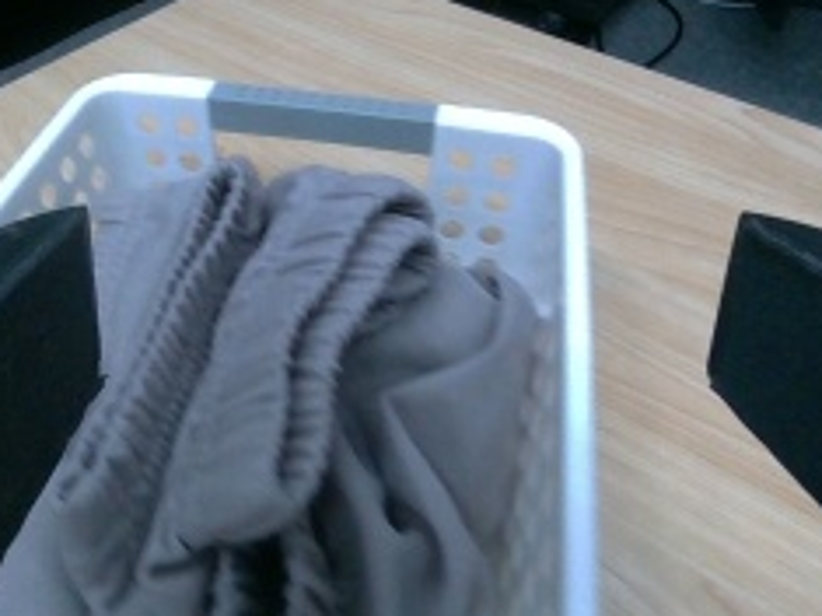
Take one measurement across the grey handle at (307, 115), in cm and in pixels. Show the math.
True span ≈ 7.8 cm
Edges: (210, 104), (432, 130)
Span in pixels = √((432 − 210)² + (130 − 104)²) = 224 px
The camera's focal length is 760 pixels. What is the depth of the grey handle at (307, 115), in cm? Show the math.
Depth = focal length × true span ÷ span in pixels = 760 × 7.8 ÷ 224 = 26.5 cm
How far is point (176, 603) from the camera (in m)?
0.148
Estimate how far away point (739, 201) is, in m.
0.328
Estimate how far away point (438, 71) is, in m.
0.414
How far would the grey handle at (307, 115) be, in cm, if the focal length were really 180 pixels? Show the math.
Depth = focal length × true span ÷ span in pixels = 180 × 7.8 ÷ 224 = 6.3 cm
